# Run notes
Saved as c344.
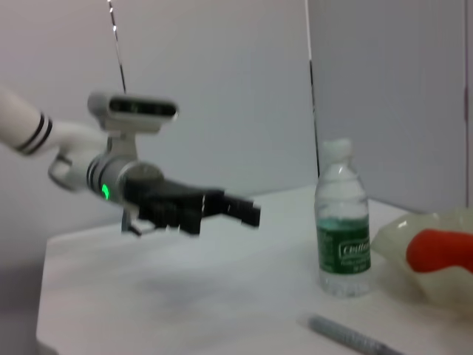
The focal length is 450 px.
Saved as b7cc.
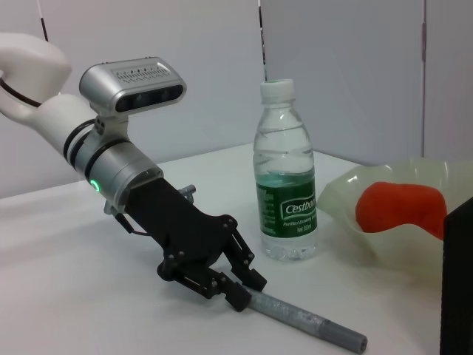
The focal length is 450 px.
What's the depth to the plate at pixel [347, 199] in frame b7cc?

About 49.6 centimeters.

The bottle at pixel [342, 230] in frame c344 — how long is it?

About 17.5 centimeters.

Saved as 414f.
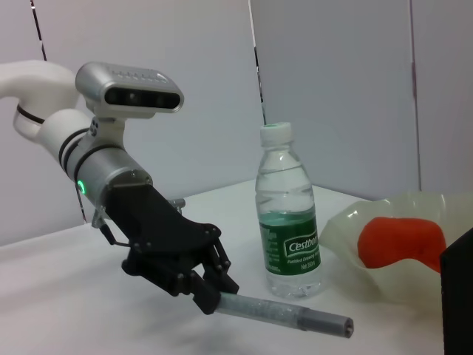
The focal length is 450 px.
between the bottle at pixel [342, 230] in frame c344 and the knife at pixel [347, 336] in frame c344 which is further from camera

The bottle.

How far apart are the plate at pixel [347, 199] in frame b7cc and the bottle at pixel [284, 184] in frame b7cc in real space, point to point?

About 10.8 centimeters.

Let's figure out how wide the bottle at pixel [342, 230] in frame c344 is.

About 5.9 centimeters.

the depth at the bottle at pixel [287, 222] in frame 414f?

About 43.6 centimeters.

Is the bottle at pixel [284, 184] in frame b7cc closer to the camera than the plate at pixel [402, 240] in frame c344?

Yes.

